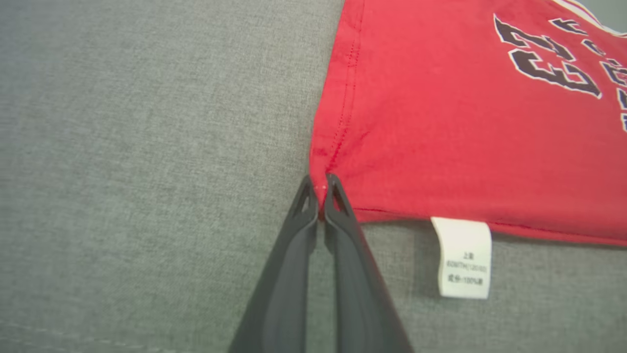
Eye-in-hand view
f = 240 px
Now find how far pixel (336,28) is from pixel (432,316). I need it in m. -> 0.184 meters
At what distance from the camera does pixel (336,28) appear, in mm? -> 174 millimeters
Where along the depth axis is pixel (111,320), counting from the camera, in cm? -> 8.2 centimeters
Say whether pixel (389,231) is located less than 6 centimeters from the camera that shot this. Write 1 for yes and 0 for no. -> 0
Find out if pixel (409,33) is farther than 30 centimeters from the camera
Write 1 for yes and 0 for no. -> 0
